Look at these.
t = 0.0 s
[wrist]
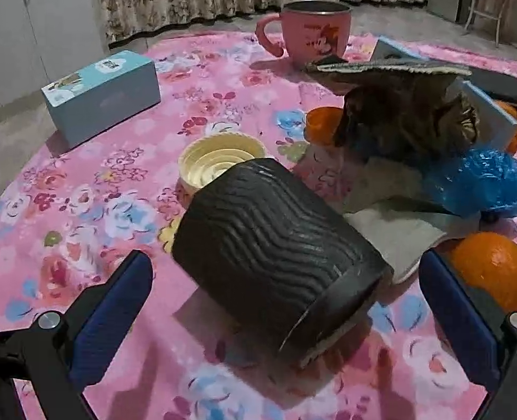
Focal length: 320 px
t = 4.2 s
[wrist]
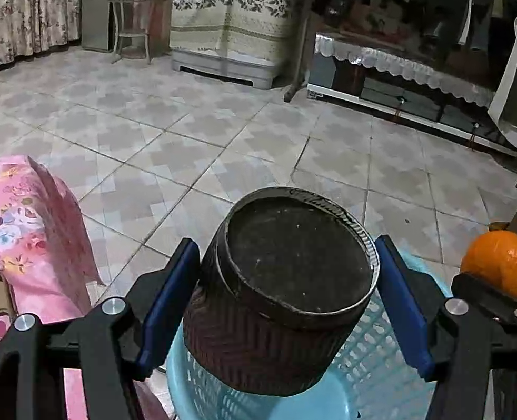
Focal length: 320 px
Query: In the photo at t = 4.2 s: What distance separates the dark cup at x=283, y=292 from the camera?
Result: Maybe 0.094 m.
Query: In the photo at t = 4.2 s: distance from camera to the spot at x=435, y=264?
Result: Roughly 0.974 m from the viewpoint.
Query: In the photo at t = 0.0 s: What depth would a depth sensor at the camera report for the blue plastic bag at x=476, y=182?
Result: Roughly 0.139 m.
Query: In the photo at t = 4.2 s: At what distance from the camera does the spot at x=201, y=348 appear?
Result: Close to 0.121 m.
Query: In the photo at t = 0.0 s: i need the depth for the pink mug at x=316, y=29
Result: Depth: 0.289 m.
